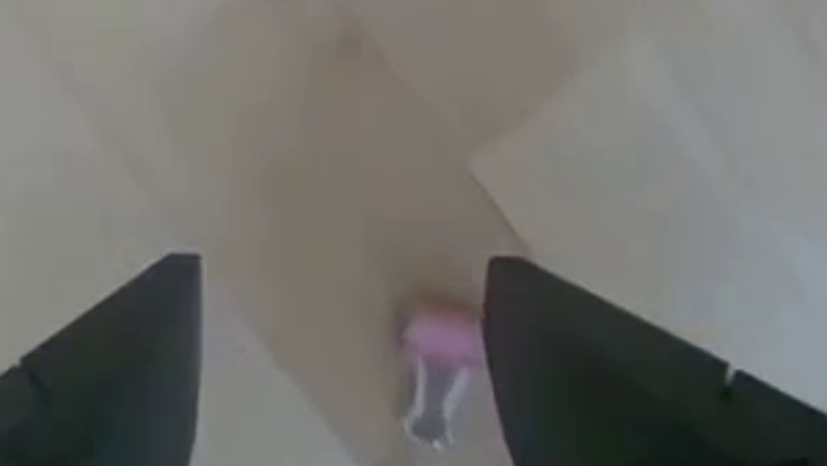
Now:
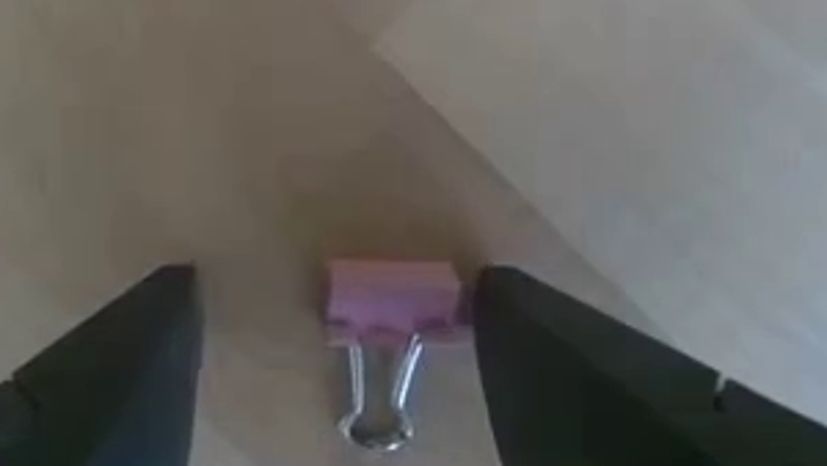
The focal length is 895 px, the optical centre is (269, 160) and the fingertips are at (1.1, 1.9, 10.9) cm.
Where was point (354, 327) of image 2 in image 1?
[421, 349]
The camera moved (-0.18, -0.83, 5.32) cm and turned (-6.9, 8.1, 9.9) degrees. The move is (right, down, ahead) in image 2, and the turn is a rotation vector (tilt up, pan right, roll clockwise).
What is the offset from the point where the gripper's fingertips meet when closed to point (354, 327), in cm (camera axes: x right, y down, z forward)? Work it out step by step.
Same point in image 1: (421, 349)
Lens distortion: small
Without the rotation = (421, 349) rotated by (6.9, -8.1, -9.9) degrees = (312, 220)
Shift in y = 220 − 327 = -107 px
Pixels from centre = 220 − 160 = 60 px
Depth = (focal length × move down − pixels from centre × move ahead) ÷ shift = (895 × (-0.83) − 60 × 5.32) ÷ (-107) = (-742.85 − 319.2) ÷ (-107) = -1062.05 ÷ (-107) = 9.9 cm
Right of the camera = (x − centre x) × depth ÷ focal length = (354 − 269) × 9.9 ÷ 895 = 0.9 cm
Down from the camera = (y − centre y) × depth ÷ focal length = (327 − 160) × 9.9 ÷ 895 = 1.8 cm
Offset = (right, down, depth) − fingertips = (0.9, 1.8, 9.9) − (1.1, 1.9, 10.9) = (-0.2, -0.1, -1.0) cm
Would the fingertips close on that exact spot? yes
